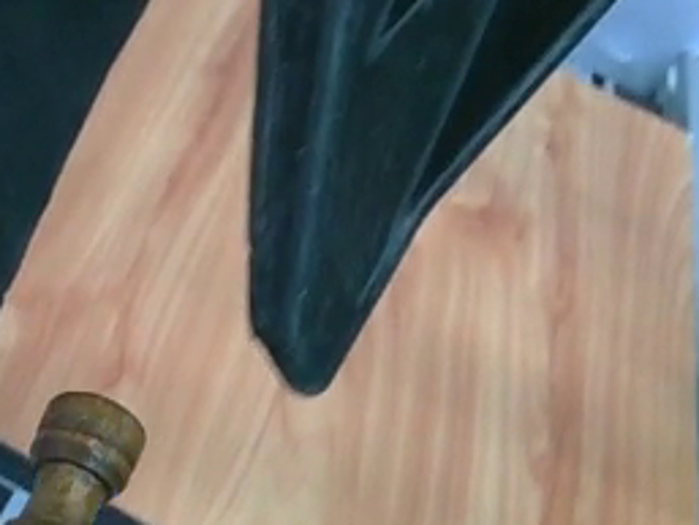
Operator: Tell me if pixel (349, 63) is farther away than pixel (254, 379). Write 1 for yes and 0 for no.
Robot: 0
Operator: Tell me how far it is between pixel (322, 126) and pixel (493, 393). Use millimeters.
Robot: Around 404 millimetres.
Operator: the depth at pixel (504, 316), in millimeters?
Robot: Around 557 millimetres.
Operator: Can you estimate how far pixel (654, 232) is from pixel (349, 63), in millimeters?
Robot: Around 553 millimetres.
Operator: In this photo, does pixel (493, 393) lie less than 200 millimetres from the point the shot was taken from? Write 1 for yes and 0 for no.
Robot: 0
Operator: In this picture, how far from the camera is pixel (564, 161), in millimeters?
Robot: Around 667 millimetres.
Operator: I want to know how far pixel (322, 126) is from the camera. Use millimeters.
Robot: Around 127 millimetres.
